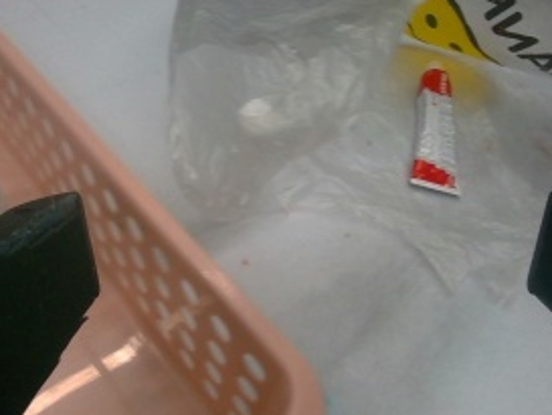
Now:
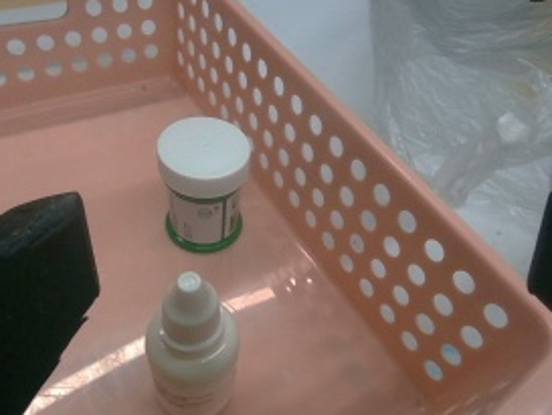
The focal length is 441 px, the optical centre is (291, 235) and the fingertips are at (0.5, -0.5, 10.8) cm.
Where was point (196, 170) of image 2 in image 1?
out of view
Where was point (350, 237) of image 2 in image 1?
[135, 278]
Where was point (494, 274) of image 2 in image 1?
[239, 320]
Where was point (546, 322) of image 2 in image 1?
[289, 374]
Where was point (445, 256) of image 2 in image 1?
[199, 299]
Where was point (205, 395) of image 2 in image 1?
out of view
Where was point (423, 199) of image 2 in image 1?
[164, 234]
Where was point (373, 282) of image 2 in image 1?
[165, 324]
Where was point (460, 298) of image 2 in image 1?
[225, 346]
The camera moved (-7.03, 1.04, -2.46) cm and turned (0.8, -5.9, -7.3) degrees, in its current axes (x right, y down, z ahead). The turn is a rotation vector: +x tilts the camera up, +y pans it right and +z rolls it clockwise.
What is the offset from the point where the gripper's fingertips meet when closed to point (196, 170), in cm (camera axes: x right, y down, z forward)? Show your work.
Same point in image 1: out of view, so can't triangulate
Estimated depth ≈ 18.1 cm
Right of the camera = (x − centre x) × depth / focal length = (196 − 291) × 18.1 / 441 = -3.9 cm
Down from the camera = (y − centre y) × depth / focal length = (170 − 235) × 18.1 / 441 = -2.7 cm
Offset = (right, down, depth) − fingertips = (-3.9, -2.7, 18.1) − (0.5, -0.5, 10.8) = (-4.4, -2.2, 7.3) cm
Would closing now pinch that exact spot? no
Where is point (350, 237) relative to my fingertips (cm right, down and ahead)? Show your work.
Same point in image 1: (135, 278)
Lens distortion: small
Without the rotation = (135, 278) rotated by (-0.8, 5.9, 7.3) degrees = (180, 266)
Parallax in x = 180 − 350 = -170 px
Pixels from centre = 180 − 291 = -111 px
Depth = (focal length × move right − pixels from centre × move ahead) / parallax = (441 × (-7.03) − (-111) × (-2.46)) / (-170) = (-3100.23 − 273.06) / (-170) = -3373.29 / (-170) = 19.8 cm
Right of the camera = (x − centre x) × depth / focal length = (350 − 291) × 19.8 / 441 = 2.6 cm
Down from the camera = (y − centre y) × depth / focal length = (237 − 235) × 19.8 / 441 = 0.1 cm
Offset = (right, down, depth) − fingertips = (2.6, 0.1, 19.8) − (0.5, -0.5, 10.8) = (2.1, 0.6, 9.0) cm
Would closing now pinch that exact spot? no
